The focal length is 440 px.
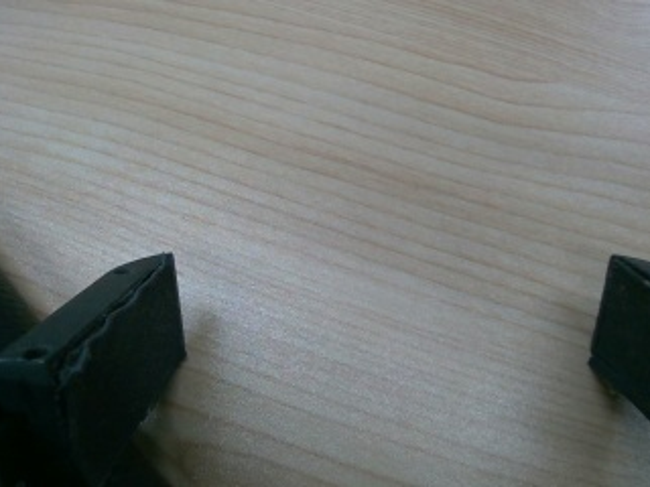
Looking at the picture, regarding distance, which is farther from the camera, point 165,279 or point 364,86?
point 364,86

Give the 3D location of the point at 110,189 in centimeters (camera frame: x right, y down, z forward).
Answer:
(-5.7, -1.4, 12.0)

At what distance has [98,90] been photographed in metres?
0.14

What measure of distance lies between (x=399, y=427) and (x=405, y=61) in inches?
4.17

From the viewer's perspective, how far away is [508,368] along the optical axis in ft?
0.31

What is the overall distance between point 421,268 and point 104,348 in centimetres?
6.9

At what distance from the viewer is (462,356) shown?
95 mm

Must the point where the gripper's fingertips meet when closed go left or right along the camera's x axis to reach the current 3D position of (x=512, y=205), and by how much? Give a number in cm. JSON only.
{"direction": "right", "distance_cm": 3.4}

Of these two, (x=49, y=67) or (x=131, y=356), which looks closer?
(x=131, y=356)

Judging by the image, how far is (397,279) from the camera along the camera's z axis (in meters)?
0.10

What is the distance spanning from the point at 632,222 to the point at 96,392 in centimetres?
12.1

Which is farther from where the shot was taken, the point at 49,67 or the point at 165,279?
the point at 49,67

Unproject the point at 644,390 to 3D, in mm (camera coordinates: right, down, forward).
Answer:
(54, 25, 72)

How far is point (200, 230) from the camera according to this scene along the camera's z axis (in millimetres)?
113

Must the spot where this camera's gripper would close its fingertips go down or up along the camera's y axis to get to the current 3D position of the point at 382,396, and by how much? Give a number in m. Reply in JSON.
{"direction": "down", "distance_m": 0.026}

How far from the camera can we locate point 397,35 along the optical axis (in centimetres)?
14.2

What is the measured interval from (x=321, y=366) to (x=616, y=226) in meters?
0.08

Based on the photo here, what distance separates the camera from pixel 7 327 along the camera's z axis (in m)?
0.08

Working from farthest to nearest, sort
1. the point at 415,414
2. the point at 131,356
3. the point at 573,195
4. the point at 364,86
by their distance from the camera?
the point at 364,86, the point at 573,195, the point at 415,414, the point at 131,356

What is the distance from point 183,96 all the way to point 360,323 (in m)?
0.09

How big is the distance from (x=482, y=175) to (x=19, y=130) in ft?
0.43

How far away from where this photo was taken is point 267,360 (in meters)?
0.10

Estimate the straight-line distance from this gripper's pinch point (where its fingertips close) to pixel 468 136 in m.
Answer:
0.05

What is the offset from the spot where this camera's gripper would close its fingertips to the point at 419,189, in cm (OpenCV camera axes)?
(1.0, -2.1, 0.3)

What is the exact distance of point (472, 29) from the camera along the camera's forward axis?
142 millimetres

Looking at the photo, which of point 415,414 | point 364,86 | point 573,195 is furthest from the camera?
point 364,86

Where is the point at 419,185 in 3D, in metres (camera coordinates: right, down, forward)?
(0.025, -0.015, 0.116)
